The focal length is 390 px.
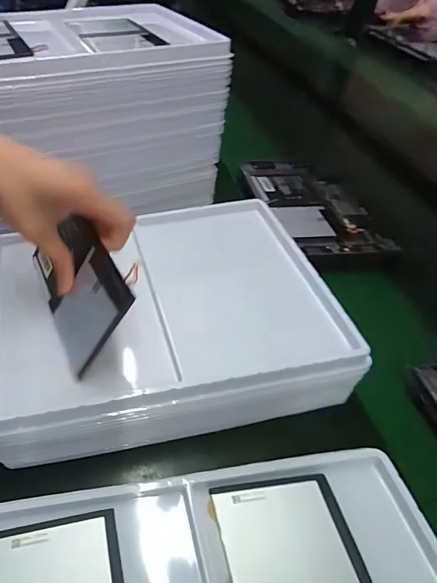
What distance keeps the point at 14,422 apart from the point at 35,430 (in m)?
0.018

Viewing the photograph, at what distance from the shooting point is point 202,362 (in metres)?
0.329

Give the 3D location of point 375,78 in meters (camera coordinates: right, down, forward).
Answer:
(0.454, -0.638, 1.423)

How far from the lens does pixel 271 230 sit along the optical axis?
1.532 ft

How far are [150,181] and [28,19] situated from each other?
11.52 inches

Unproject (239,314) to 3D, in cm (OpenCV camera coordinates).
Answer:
(1.5, 2.6, 38.7)

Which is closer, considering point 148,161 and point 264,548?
point 264,548

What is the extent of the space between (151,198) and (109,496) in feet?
1.301

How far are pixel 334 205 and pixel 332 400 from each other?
0.349 meters

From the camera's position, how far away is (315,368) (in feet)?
1.120

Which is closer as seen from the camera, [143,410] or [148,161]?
[143,410]

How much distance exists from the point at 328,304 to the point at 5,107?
0.377 m

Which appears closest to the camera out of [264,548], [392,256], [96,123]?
[264,548]

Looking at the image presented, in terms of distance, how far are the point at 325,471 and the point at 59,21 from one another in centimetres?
64.9

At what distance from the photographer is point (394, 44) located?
146.6cm

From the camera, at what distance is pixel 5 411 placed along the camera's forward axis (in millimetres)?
261

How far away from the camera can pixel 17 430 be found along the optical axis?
264 mm

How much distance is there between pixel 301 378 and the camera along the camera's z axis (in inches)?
13.50

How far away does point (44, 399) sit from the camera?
0.274 meters

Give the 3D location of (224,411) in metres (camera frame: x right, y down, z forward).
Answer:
(0.002, 0.107, 0.336)

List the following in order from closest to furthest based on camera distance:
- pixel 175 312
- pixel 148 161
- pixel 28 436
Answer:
pixel 28 436 < pixel 175 312 < pixel 148 161

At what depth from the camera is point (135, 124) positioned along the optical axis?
18.73 inches

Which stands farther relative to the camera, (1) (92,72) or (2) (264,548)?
(1) (92,72)
